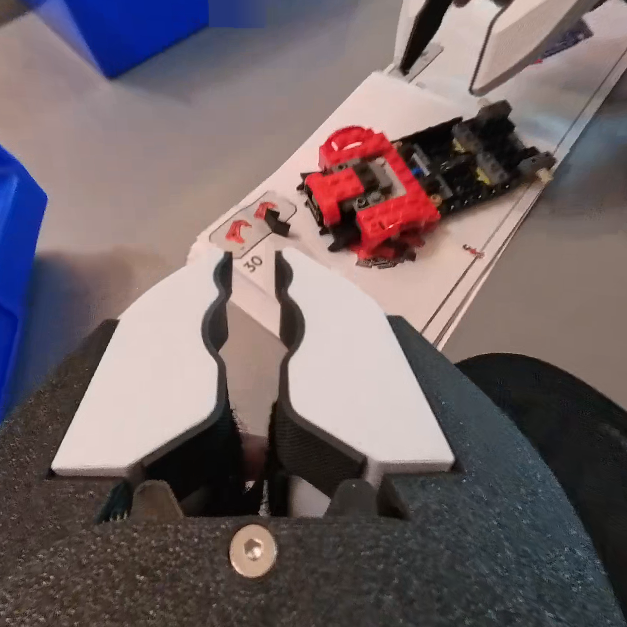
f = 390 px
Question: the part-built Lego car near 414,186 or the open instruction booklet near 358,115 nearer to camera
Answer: part-built Lego car

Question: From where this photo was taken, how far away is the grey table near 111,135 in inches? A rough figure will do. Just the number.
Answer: 9

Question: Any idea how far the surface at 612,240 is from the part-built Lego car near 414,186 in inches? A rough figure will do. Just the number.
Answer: 4

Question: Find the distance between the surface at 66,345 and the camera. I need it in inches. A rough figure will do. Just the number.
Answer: 7

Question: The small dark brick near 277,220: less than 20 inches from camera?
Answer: Yes.

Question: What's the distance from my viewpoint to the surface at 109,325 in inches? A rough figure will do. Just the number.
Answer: 3

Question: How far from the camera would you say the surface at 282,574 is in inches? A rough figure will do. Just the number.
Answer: 2

